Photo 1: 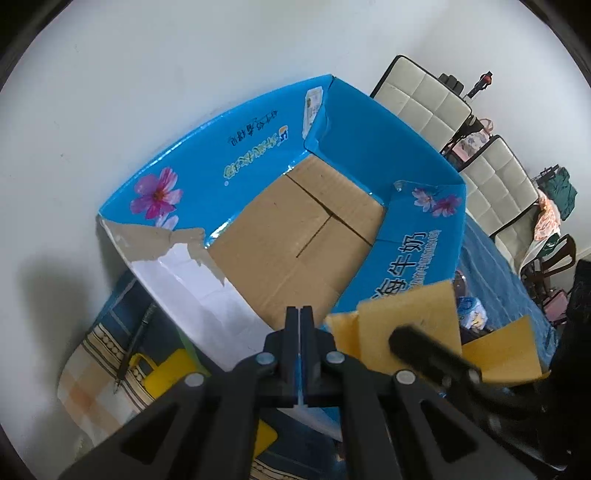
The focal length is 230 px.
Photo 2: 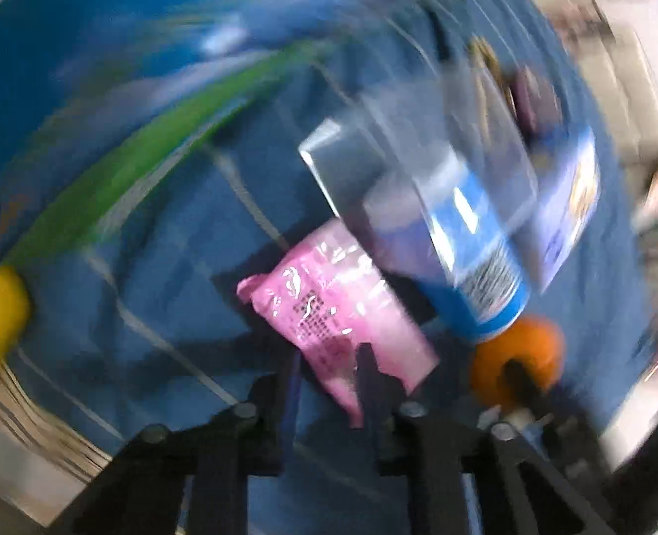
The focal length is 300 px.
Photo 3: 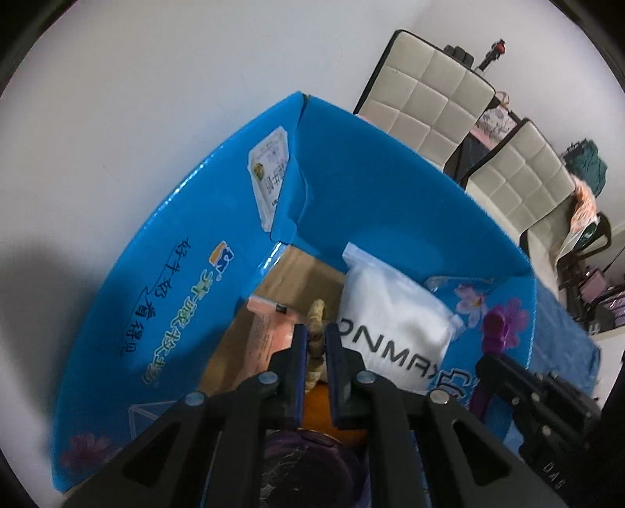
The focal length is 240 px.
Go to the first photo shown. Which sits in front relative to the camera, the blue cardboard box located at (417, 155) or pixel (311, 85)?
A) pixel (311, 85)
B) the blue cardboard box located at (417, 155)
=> A
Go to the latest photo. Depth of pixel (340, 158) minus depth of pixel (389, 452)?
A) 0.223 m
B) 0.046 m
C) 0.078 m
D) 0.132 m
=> D
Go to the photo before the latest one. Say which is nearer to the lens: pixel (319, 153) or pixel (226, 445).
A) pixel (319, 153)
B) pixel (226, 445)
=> B
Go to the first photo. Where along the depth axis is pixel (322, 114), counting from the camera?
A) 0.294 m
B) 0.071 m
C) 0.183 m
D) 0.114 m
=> A
